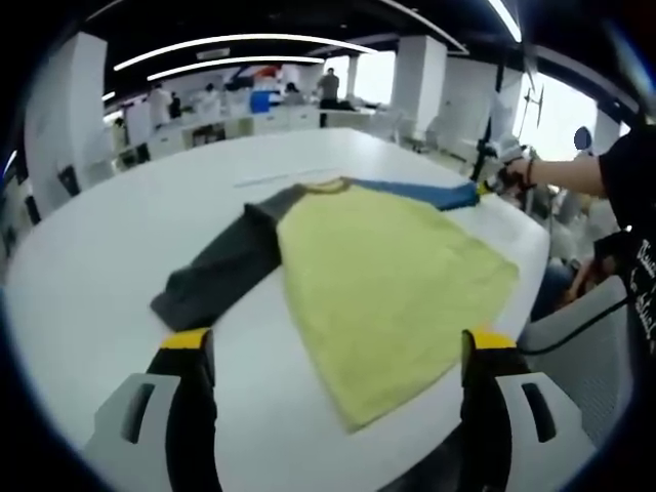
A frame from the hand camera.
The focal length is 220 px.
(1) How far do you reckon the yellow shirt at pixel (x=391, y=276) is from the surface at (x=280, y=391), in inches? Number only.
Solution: 8
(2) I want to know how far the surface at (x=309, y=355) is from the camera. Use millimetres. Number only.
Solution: 191
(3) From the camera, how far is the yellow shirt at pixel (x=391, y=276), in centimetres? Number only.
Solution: 28
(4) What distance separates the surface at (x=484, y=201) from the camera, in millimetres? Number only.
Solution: 537
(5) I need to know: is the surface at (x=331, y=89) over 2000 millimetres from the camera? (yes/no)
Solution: Yes.
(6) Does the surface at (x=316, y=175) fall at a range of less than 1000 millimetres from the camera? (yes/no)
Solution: Yes.
